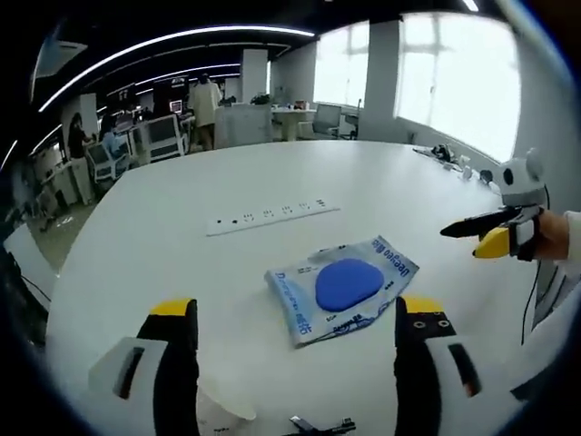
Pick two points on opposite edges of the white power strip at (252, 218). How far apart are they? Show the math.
Real size ≈ 27.0 cm
Edges: (206, 228), (328, 204)
Size in the image = sqrt((328 - 206)^2 + (228 - 204)^2) = 124 px
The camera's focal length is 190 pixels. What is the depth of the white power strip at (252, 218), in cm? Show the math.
Depth = focal length * real size / size in the image = 190 * 27.0 / 124 = 41.4 cm
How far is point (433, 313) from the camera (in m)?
0.07
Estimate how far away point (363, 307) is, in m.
0.22
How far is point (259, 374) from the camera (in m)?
0.15
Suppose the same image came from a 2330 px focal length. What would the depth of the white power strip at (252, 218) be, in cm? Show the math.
Depth = focal length * real size / size in the image = 2330 * 27.0 / 124 = 507.3 cm
